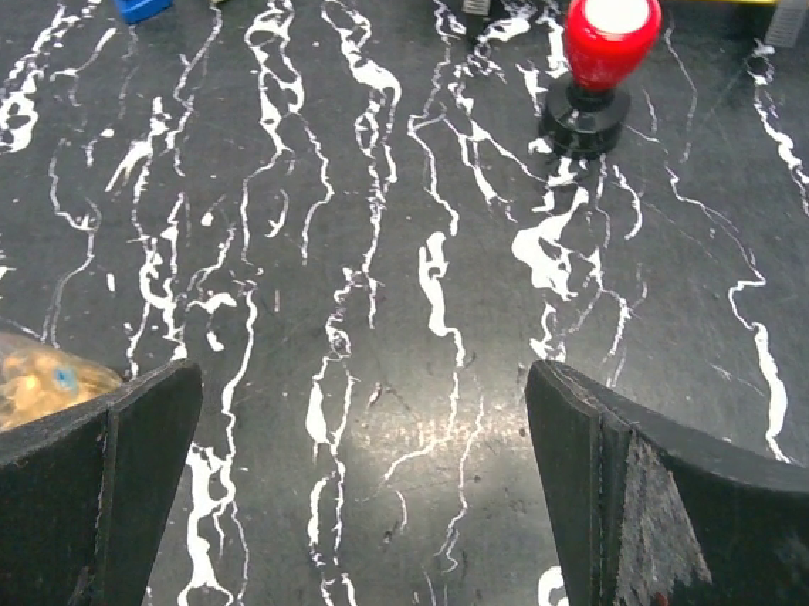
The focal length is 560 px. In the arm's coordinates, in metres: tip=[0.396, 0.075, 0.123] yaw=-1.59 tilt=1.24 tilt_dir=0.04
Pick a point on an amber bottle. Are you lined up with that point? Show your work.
Amber bottle: pixel (2, 385)
Going straight down, the gripper lands at: (407, 428)
Error right in the image: about -0.132 m
Error up in the image: about 0.005 m
Image right, in the arm's axes = (cos(yaw), sin(yaw)) = (cos(-1.59), sin(-1.59)) = (-0.019, -1.000)
Image up, in the arm's axes = (-sin(yaw), cos(yaw)) = (1.000, -0.019)
Move = error right * image right + error up * image up = -0.132 * (-0.019, -1.000) + 0.005 * (1.000, -0.019) = (0.008, 0.132) m
New position = tip + move = (0.396, 0.075) + (0.008, 0.132) = (0.404, 0.207) m
Length of the move = sqrt(0.008^2 + 0.132^2) = 0.132 m
Lined up (within 0.02 m)? 0.132 >= 0.02, so no
